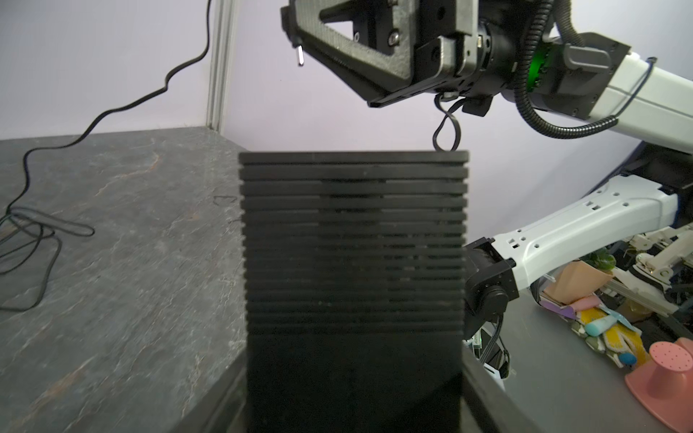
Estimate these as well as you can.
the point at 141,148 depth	51 cm
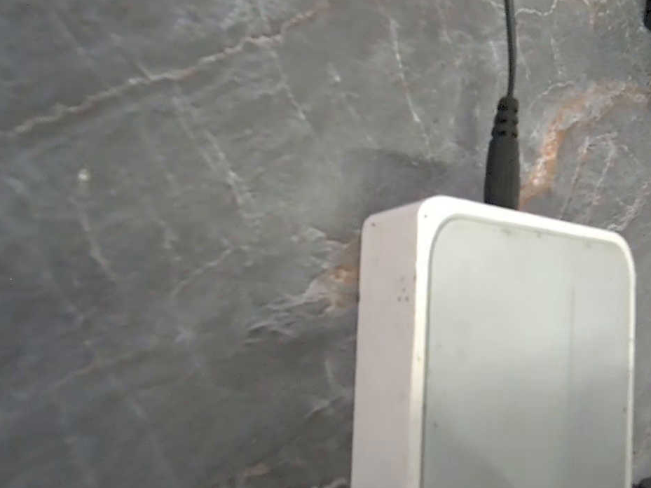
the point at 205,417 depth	9 cm
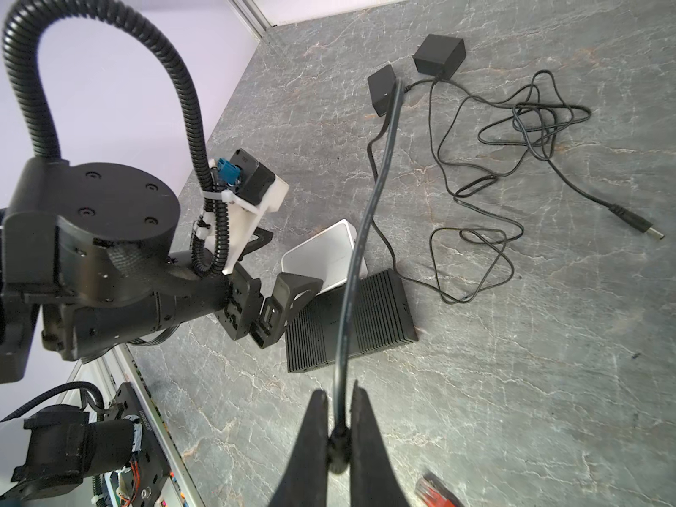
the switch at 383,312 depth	27 cm
